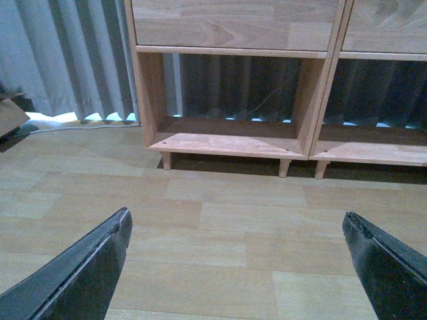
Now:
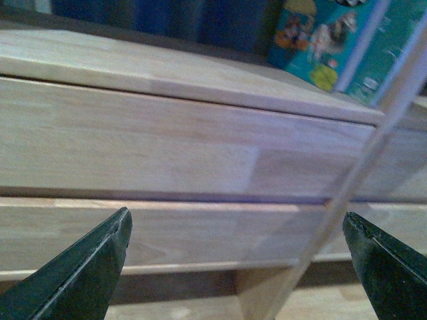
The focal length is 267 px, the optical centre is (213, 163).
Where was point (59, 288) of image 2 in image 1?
on the gripper
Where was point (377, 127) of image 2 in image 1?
out of view
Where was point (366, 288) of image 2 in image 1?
on the gripper
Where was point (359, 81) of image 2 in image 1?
out of view
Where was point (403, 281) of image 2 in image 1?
on the gripper
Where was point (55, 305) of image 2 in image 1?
on the gripper
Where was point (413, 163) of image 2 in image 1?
out of view
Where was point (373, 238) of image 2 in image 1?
on the gripper
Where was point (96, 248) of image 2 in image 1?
on the gripper
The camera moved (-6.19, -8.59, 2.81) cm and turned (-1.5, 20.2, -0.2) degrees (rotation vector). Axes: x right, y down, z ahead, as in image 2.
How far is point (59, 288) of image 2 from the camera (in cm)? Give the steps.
Match in image 1: it moves with the camera, so can't triangulate
Depth by eye ≈ 6.2 cm
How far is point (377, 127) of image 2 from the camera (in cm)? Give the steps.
Match in image 1: out of view, so can't triangulate
Depth by eye ≈ 36.8 cm
